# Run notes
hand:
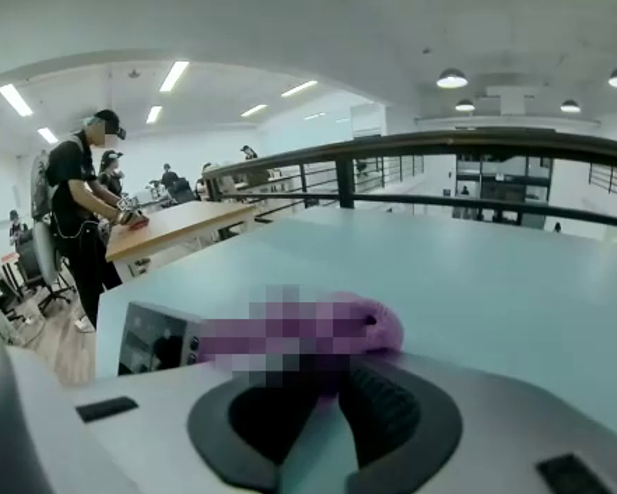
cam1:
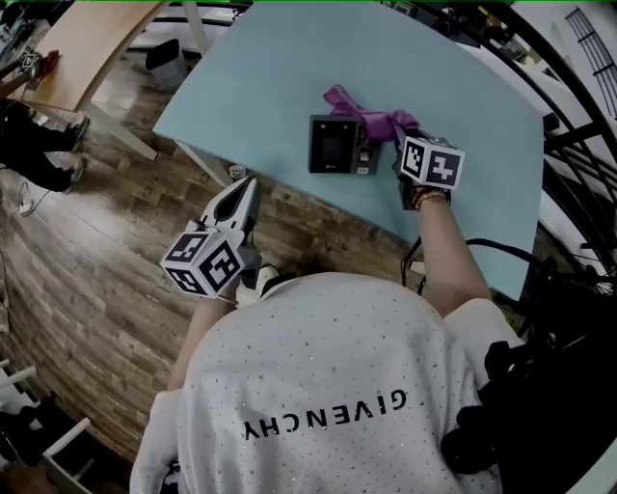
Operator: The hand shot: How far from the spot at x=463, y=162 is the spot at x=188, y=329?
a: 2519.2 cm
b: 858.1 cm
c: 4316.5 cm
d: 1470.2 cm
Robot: b
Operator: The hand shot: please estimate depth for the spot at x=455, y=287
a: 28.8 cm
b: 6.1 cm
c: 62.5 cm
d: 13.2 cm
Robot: a
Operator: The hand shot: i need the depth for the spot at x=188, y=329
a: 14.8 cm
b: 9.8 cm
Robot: a
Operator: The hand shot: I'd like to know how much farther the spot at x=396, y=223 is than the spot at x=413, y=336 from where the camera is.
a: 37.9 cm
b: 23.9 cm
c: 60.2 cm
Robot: a
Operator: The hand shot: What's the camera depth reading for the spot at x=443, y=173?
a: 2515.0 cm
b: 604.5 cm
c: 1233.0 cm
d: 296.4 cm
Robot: b
